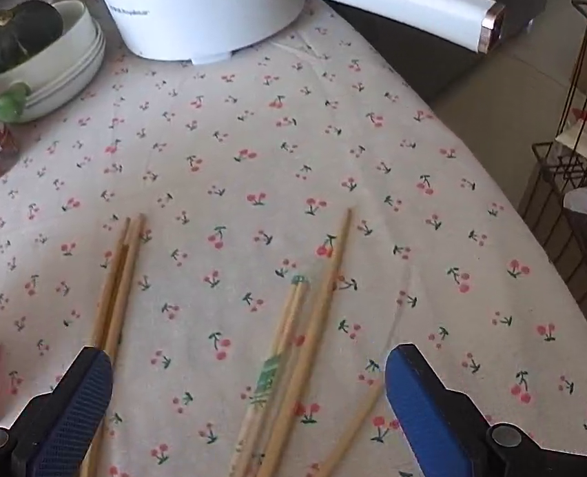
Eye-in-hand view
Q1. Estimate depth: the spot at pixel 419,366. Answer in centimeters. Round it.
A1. Maybe 10 cm.

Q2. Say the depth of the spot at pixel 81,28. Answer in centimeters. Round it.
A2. It's about 36 cm away.

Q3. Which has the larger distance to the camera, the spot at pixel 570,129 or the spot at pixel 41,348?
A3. The spot at pixel 570,129 is further.

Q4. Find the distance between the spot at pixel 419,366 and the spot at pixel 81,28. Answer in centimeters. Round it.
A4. It's about 44 cm.

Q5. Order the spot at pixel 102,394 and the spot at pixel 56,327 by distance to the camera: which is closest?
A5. That's the spot at pixel 102,394.

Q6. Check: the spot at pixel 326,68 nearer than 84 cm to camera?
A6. yes

